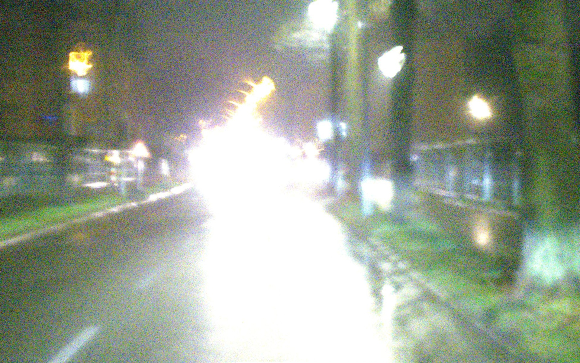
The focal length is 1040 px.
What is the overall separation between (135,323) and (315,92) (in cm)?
4149

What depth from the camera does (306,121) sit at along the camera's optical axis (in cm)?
5106

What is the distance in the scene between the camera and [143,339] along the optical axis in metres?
8.98

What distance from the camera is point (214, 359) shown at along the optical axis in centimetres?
804

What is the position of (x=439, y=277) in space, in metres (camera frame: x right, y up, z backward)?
(1.94, -1.27, -13.21)

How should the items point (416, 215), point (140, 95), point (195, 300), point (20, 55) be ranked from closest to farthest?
point (195, 300) → point (416, 215) → point (20, 55) → point (140, 95)

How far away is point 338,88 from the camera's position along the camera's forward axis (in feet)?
167

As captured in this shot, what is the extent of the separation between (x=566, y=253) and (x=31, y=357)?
480 cm

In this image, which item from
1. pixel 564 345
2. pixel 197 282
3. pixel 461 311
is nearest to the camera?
pixel 564 345

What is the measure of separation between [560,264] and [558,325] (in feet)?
3.21

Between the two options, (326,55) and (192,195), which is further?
(326,55)

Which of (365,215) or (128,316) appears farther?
(365,215)

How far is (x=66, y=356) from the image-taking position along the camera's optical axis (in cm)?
822

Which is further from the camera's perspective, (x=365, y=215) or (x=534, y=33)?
(x=365, y=215)

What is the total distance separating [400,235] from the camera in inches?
777

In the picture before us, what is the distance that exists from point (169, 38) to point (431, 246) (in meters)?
18.7

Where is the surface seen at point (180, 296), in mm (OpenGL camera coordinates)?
(-1228, -1346, -11804)

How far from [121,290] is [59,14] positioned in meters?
18.3

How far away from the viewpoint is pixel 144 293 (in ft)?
39.0

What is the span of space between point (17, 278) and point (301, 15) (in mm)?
34070

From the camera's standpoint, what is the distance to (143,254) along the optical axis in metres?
17.1

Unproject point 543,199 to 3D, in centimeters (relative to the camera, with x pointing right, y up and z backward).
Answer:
(235, -20, -953)

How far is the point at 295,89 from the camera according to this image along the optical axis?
5081 cm
